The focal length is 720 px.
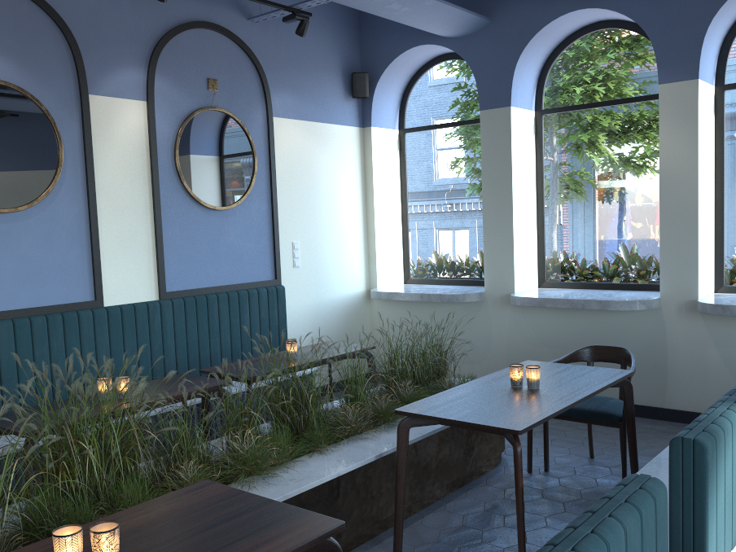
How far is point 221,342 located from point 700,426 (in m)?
4.32

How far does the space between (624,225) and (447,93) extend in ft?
7.55

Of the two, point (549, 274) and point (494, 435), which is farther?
point (549, 274)

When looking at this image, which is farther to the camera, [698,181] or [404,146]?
[404,146]

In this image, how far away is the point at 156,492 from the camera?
3317 millimetres

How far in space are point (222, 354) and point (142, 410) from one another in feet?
9.59

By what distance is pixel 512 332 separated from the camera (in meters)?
6.64

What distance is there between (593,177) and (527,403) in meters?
3.55

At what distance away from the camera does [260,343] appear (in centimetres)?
640

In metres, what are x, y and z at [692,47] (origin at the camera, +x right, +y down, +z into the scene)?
(2.46, -1.73, 5.47)

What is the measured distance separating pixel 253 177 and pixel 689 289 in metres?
3.73

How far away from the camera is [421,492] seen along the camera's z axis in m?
4.17

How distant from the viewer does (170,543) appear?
2.16 m

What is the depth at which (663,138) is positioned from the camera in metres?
5.65

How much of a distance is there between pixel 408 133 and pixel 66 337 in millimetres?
4243

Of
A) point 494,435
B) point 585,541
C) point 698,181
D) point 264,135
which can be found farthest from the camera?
point 264,135

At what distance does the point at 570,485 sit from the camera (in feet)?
14.7

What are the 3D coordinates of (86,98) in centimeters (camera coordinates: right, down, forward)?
(-200, -126, 517)

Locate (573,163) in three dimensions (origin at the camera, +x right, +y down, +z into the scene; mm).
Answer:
(1899, -1042, 6656)

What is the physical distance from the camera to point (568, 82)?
261 inches

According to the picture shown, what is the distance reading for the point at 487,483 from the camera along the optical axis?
15.1 ft

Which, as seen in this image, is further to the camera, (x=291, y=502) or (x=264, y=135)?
(x=264, y=135)

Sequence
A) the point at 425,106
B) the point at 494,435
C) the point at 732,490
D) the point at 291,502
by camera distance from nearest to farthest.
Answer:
1. the point at 732,490
2. the point at 291,502
3. the point at 494,435
4. the point at 425,106
